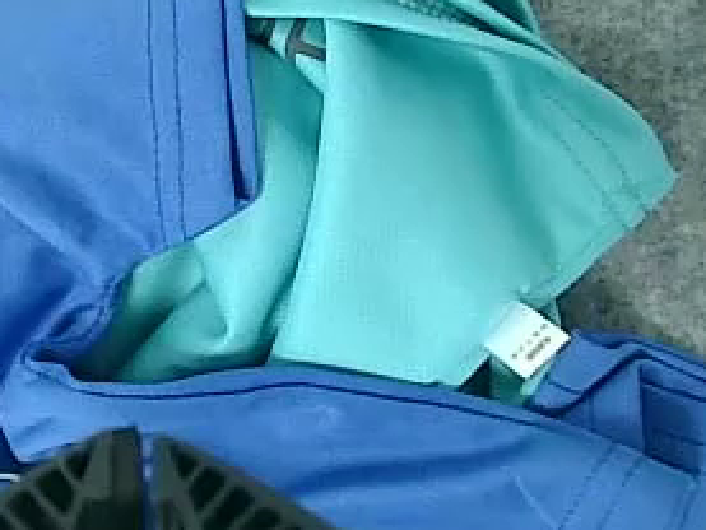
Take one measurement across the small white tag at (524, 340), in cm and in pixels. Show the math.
True span ≈ 1.4 cm
Edges: (497, 321), (549, 359)
Apparent span = sqrt((549 - 497)^2 + (359 - 321)^2) = 64 px
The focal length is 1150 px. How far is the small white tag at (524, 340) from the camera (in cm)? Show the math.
Depth = focal length * true span / apparent span = 1150 * 1.4 / 64 = 25.2 cm
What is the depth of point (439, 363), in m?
0.261
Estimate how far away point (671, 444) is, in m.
0.257
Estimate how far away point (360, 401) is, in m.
0.253
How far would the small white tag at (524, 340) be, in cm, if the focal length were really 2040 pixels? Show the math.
Depth = focal length * true span / apparent span = 2040 * 1.4 / 64 = 44.6 cm
